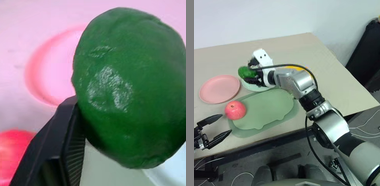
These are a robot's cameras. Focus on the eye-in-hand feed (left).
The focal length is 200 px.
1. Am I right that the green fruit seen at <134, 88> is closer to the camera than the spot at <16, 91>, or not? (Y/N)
Y
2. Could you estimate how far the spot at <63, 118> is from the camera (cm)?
Its depth is about 7.3 cm.
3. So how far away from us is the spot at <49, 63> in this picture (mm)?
364 mm.
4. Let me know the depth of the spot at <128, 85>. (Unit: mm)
That's 67 mm.
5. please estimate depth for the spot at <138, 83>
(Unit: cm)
That's 6.7 cm.
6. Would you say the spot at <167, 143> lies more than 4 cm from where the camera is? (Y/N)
Y
